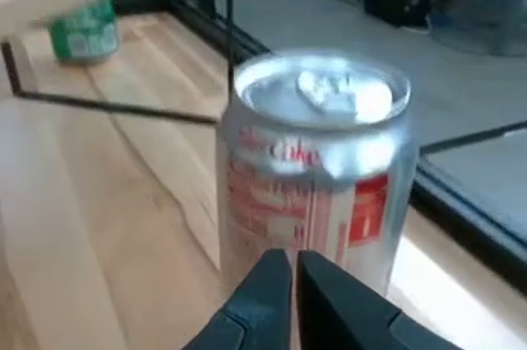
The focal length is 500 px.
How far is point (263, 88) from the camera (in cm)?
15.0
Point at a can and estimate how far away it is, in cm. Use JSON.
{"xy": [316, 147], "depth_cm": 13.6}
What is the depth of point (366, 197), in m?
0.14
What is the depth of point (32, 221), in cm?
28.9
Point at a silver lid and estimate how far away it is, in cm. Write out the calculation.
Position in the image: (313, 88)
Endpoints: (236, 88), (409, 88)
Size in pixels = 409 - 236 = 173 px
Physical size: about 5.3 cm
Depth = focal length * physical size / size in pixels = 500 * 5.3 / 173 = 15.3 cm
